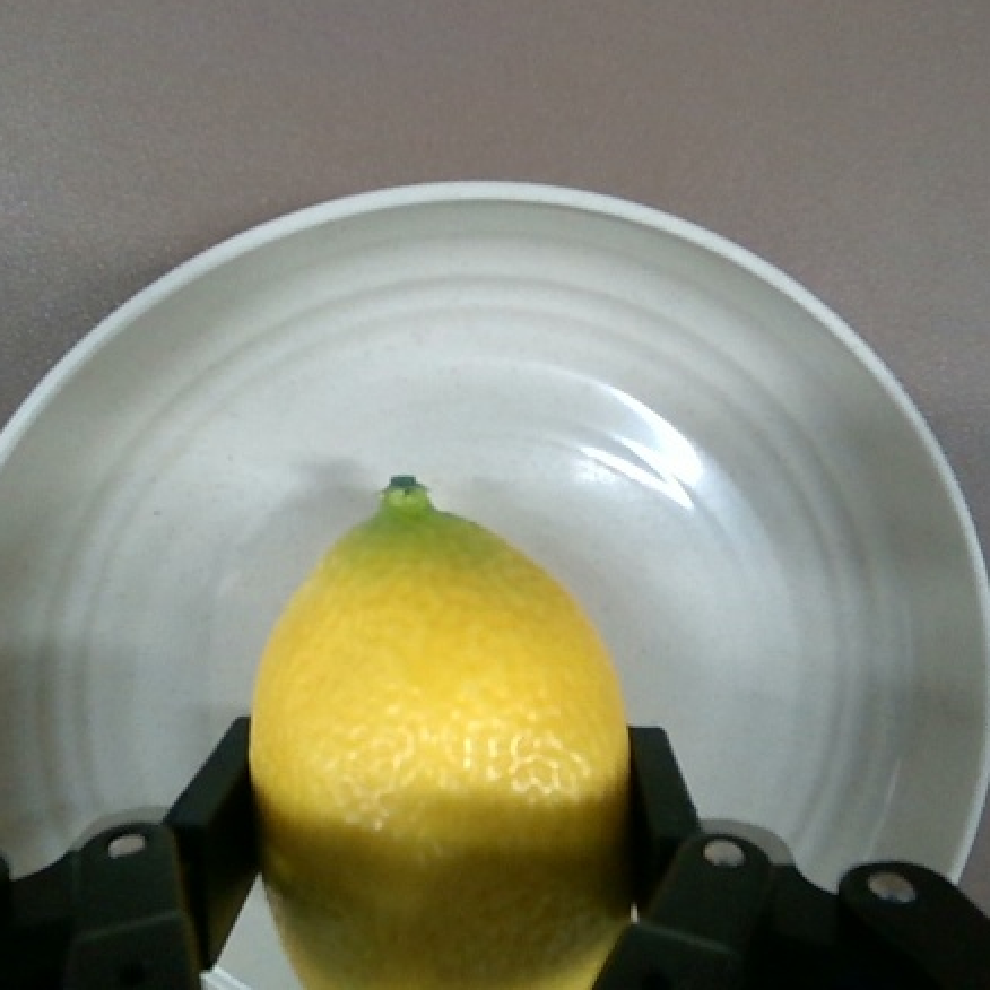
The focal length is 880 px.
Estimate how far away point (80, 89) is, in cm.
15.9
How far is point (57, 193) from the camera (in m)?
0.161
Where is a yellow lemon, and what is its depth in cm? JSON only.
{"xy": [441, 674], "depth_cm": 12.6}
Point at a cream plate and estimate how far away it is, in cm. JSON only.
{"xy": [724, 403], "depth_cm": 16.8}
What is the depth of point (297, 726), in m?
0.127
